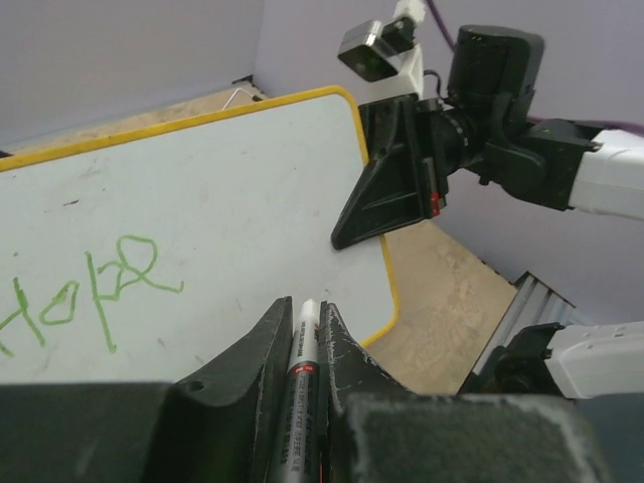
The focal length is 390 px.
Judging by eye, the point at (233,142) is 10.3 in from the camera.
Ranking the white marker at pixel (302,362) and the point at (33,140) by depth, the farther comes out as the point at (33,140).
The z-distance from the camera to the point at (524,270) is 28.2 in.
When the point at (131,195) and the point at (598,46) are compared by distance to the camera, the closer is the point at (131,195).
